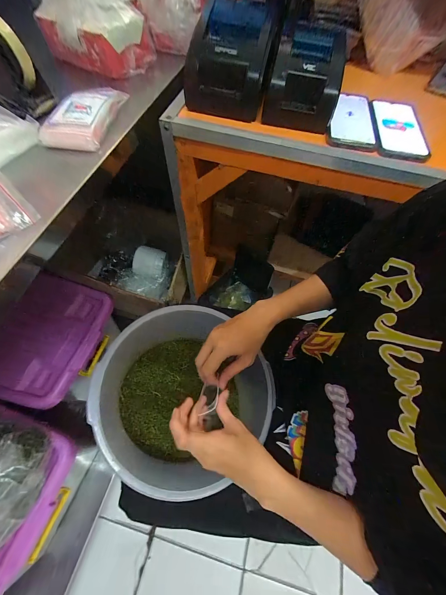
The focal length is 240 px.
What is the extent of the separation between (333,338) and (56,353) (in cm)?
74.3

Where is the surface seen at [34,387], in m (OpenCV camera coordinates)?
(-0.508, 0.242, 0.644)

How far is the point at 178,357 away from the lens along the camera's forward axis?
0.516 metres

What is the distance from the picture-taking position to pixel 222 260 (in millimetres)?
961

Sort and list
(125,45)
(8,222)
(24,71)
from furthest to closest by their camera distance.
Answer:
(125,45)
(24,71)
(8,222)

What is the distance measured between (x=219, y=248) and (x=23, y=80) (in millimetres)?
643

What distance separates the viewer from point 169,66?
0.551 meters

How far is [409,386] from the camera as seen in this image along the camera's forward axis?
0.777 feet

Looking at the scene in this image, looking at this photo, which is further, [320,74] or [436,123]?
[436,123]

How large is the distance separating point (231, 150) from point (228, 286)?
554 mm

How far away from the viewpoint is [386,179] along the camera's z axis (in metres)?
0.384

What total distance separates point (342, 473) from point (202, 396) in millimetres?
210

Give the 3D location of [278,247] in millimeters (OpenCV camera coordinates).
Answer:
(191, -171, 823)

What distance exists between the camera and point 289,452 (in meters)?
0.402

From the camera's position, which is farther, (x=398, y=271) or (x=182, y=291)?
(x=182, y=291)

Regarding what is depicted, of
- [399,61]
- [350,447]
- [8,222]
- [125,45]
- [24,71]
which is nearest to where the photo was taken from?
[8,222]

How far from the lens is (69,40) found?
0.450 metres

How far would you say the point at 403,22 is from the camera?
17.98 inches

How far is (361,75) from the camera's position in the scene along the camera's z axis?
20.35 inches

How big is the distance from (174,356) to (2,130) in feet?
1.432

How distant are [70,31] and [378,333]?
28.07 inches

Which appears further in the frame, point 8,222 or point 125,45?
point 125,45

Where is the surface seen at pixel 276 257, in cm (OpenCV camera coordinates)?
(18.9, -14.2, 84.1)
